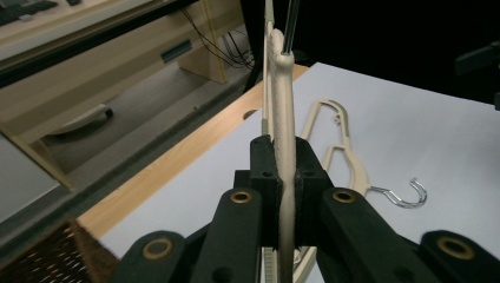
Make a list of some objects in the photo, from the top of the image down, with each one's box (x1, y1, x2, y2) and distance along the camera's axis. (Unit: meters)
- wooden desk: [0, 0, 243, 186], 1.124 m
- wooden desk: [80, 64, 500, 257], 0.470 m
- wooden desk: [78, 83, 262, 238], 0.471 m
- brown wicker basket: [0, 218, 119, 283], 0.318 m

